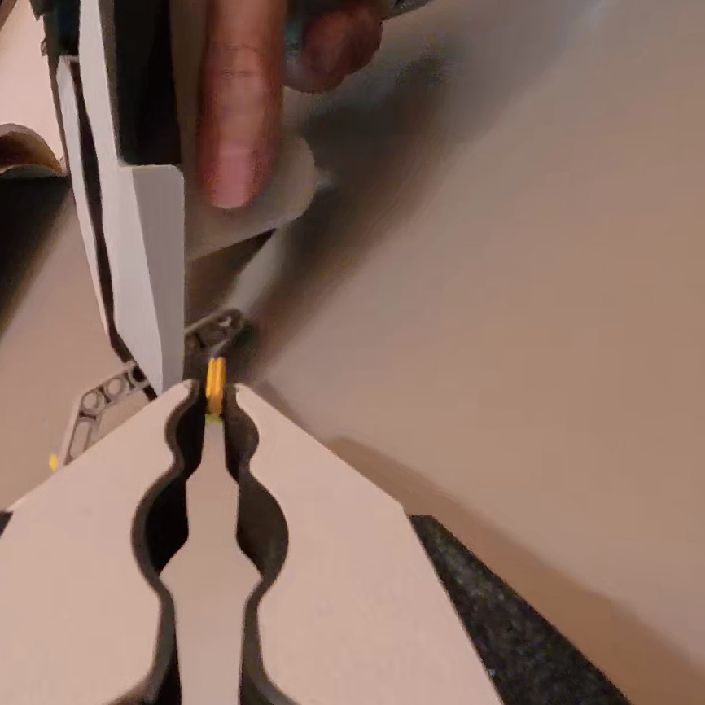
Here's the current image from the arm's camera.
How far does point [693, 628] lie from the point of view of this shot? About 13.2 centimeters
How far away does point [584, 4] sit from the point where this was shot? About 22.4 centimeters
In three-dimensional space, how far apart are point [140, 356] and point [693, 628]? About 13.8 centimeters
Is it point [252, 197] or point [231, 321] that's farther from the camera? Point [231, 321]
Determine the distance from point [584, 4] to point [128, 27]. About 13.9 centimeters
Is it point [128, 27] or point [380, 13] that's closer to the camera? Point [128, 27]
